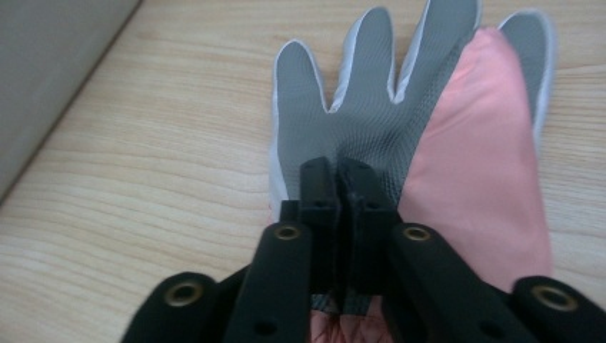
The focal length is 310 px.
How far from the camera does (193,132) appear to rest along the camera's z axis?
18.1 centimetres

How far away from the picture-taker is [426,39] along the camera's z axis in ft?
0.451

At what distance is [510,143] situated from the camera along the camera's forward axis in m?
0.095

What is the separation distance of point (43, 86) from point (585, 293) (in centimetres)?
29.4

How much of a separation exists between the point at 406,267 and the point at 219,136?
5.40 inches

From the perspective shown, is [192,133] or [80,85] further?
[80,85]

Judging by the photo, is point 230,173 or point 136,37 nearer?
point 230,173

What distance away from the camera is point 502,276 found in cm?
8.9

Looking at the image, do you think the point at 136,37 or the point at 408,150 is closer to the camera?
the point at 408,150

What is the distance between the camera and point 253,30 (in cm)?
21.1

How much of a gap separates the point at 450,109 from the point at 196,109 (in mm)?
143

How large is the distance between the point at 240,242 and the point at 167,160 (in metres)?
0.069

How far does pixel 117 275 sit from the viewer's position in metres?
0.149

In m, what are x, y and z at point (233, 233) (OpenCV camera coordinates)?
(-0.032, 0.030, 0.147)

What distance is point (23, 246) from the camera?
0.170 metres

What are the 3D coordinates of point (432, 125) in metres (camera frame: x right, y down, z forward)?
(0.044, -0.016, 0.106)

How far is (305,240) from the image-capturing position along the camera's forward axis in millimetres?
69
